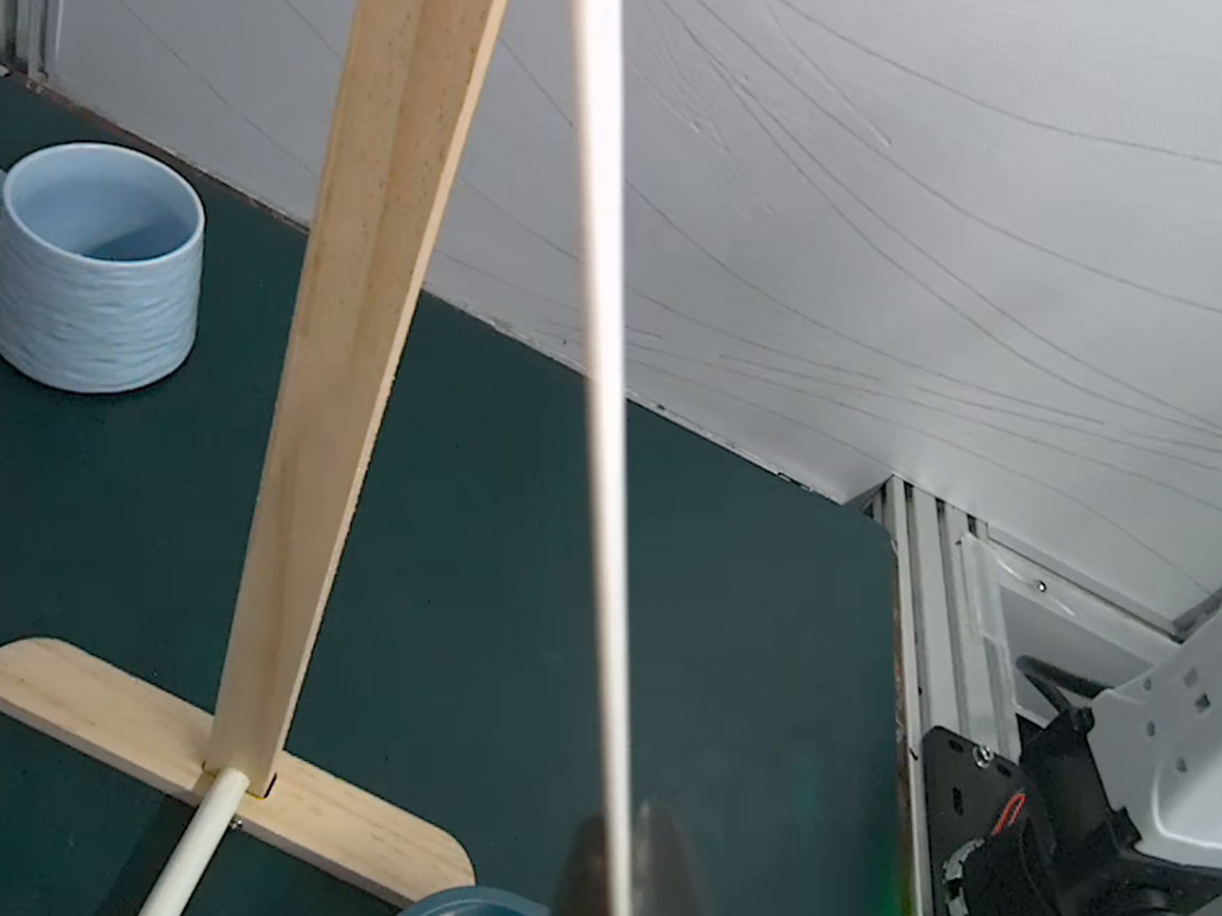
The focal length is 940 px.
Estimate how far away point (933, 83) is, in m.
0.58
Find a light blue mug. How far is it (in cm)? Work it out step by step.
Pixel: (99, 212)
Edges: (61, 145), (61, 388)
Apparent size = 388 − 145 = 243 px
True size ≈ 11.9 cm
Distance from the camera = focal length × true size ÷ apparent size = 940 × 11.9 ÷ 243 = 46.0 cm
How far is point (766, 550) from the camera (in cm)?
63.2
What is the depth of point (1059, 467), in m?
0.71
